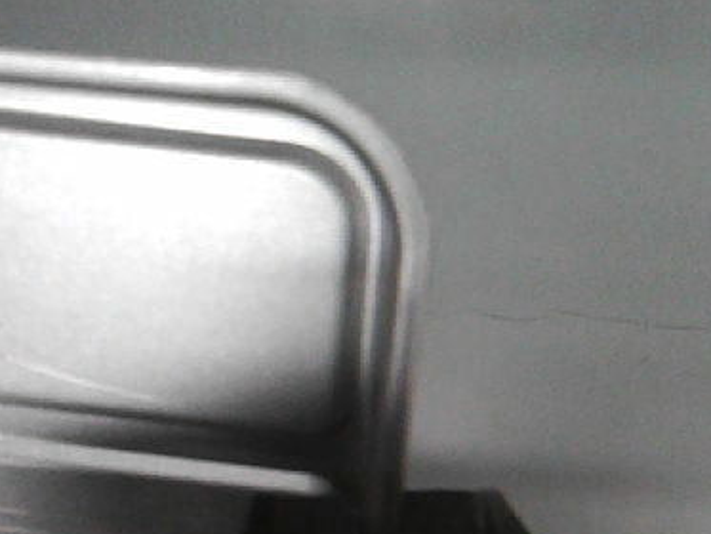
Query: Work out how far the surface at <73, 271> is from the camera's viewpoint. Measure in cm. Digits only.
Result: 12.4
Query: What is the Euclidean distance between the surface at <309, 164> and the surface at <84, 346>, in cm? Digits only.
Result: 3.9
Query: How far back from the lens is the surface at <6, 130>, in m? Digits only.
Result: 0.123
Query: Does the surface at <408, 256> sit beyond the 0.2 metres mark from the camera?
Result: no
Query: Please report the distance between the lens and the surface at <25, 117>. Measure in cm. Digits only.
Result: 12.3
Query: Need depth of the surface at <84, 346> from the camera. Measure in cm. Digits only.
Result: 12.4
